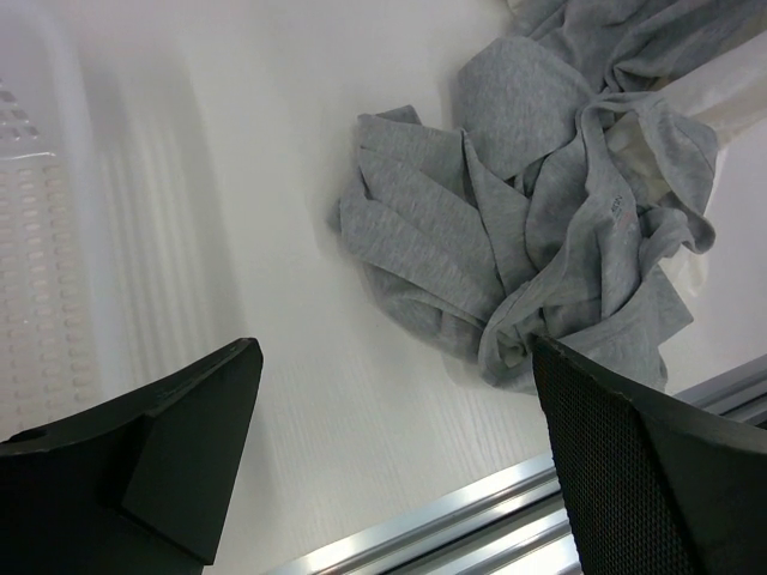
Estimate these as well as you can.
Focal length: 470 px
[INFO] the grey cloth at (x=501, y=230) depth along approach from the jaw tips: 17 centimeters.
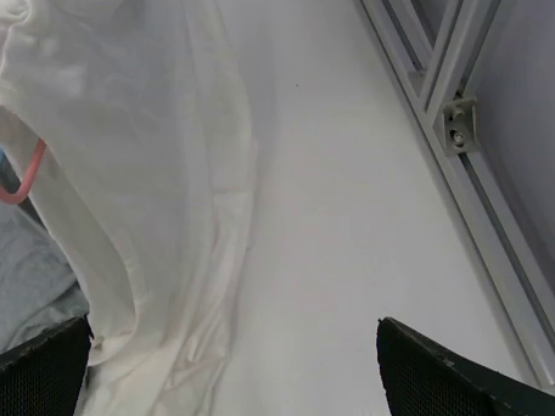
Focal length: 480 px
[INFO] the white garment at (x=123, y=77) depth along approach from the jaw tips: 18 centimeters.
